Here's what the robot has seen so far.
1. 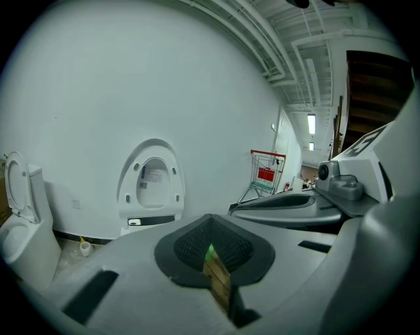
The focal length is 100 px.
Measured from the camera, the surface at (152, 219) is 2 ft away.
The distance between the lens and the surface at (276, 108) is 5 ft.
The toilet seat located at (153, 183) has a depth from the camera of 2 ft.
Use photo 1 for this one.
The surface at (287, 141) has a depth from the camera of 7 ft.
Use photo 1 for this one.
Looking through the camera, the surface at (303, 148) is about 13 ft away.
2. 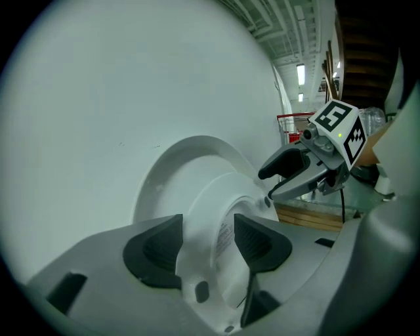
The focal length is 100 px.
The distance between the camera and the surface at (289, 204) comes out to 3 ft.
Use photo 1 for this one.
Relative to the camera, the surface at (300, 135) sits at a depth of 11 ft.
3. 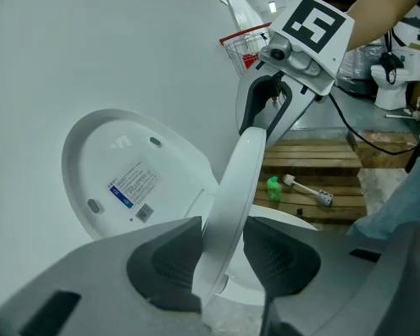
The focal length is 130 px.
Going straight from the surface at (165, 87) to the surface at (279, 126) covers 2 ft.
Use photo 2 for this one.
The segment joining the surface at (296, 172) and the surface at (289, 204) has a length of 4 ft.
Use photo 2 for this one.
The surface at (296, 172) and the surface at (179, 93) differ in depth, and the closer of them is the surface at (296, 172).
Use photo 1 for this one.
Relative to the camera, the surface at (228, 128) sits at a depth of 3 ft.
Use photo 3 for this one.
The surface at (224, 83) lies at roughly 3 ft from the camera.
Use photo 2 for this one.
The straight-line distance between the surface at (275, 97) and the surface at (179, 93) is 5 ft.
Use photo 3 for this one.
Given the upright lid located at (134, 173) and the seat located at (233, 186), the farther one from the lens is the upright lid.
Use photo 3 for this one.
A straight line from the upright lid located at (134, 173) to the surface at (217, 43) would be 4 ft long.
